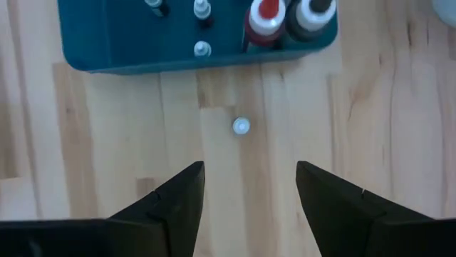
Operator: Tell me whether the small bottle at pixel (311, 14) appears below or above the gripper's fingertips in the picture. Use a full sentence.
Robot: In the picture, the small bottle at pixel (311, 14) is above the gripper's fingertips.
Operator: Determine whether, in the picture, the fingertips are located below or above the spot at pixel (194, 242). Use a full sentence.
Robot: In the picture, the fingertips are above the spot at pixel (194, 242).
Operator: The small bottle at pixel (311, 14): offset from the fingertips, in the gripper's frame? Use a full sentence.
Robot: Move the gripper 53 mm right, 76 mm up and 103 mm forward.
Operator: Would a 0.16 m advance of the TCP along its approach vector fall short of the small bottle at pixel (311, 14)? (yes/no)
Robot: No
